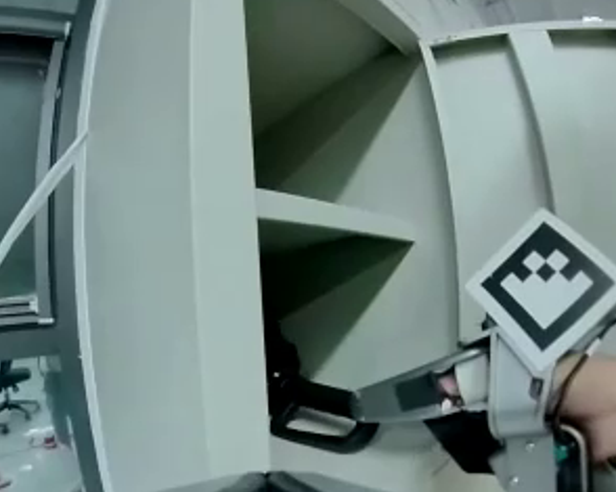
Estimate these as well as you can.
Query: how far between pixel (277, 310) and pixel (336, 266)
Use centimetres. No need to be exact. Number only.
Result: 14
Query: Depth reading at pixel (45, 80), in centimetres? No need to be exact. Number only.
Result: 63
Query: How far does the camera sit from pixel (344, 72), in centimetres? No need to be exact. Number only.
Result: 42
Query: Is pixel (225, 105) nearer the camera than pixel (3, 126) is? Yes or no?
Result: Yes.
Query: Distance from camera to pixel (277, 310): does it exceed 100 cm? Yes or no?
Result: No.
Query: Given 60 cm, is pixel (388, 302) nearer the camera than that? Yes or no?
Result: Yes.
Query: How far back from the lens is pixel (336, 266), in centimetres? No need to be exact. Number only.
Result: 44
